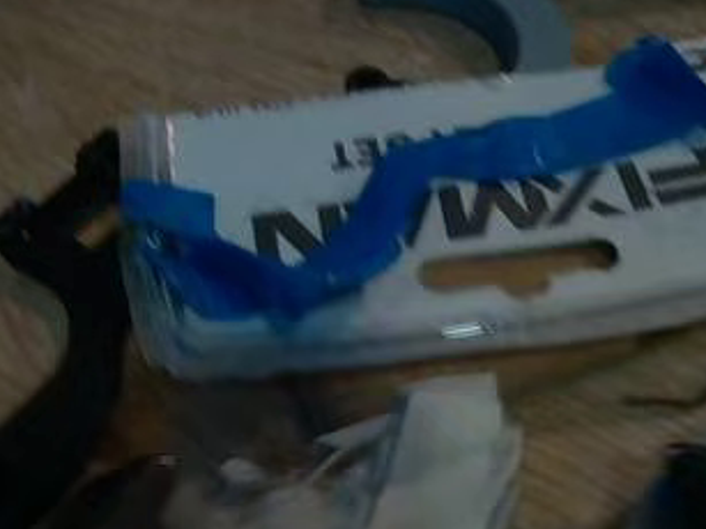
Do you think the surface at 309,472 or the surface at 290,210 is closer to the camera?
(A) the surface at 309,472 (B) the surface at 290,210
(A)
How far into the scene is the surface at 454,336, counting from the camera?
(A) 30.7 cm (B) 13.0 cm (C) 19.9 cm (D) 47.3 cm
(B)
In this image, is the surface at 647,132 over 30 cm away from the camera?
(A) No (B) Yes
(A)
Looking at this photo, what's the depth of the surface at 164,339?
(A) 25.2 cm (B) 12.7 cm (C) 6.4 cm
(B)
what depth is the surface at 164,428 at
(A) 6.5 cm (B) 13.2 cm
(B)
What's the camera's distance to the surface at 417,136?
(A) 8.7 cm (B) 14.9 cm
(B)
